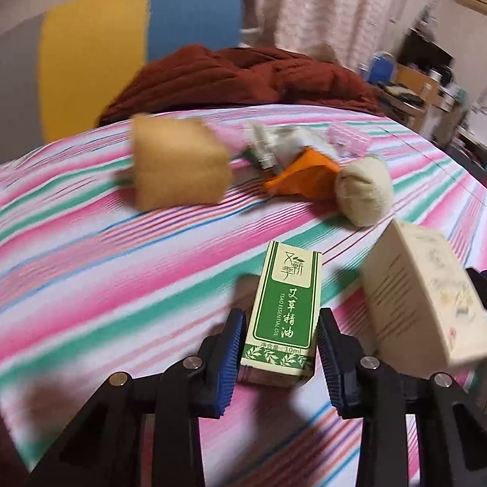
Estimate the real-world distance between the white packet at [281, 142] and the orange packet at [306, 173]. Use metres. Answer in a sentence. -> Between the white packet at [281, 142] and the orange packet at [306, 173], the distance is 0.033 meters.
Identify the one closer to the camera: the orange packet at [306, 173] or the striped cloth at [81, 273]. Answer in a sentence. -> Measured from the camera, the closer of the orange packet at [306, 173] and the striped cloth at [81, 273] is the striped cloth.
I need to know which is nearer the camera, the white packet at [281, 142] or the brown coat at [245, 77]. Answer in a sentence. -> Between the white packet at [281, 142] and the brown coat at [245, 77], the lens is nearest to the white packet.
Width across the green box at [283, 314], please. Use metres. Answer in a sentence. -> The real width of the green box at [283, 314] is roughly 0.029 meters.
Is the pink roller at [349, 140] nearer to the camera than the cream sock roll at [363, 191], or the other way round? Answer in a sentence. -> Comparing the cream sock roll at [363, 191] with the pink roller at [349, 140], the nearer to the camera is the cream sock roll.
